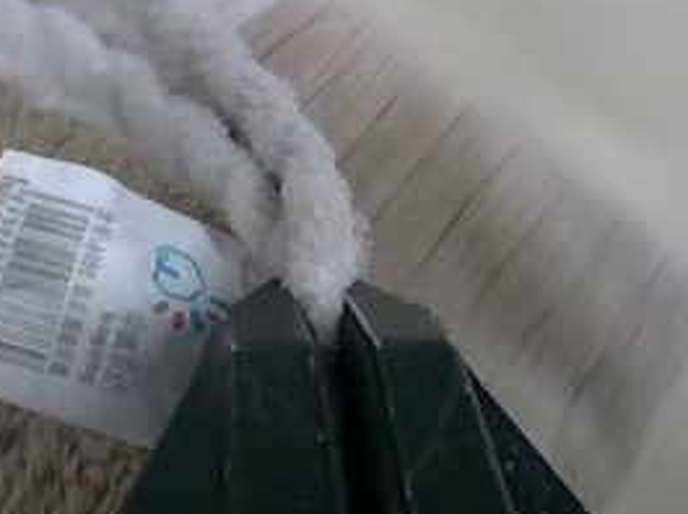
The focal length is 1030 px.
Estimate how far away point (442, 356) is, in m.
0.08
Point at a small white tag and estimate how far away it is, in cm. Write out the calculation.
Location: (63, 297)
Opposite edges: (56, 418), (135, 193)
Size in the image = sqrt((135 - 56)^2 + (418 - 193)^2) = 238 px
Actual size: about 2.5 cm
Distance = focal length * actual size / size in the image = 1030 * 2.5 / 238 = 10.8 cm
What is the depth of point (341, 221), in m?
0.10
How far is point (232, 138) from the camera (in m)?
0.11
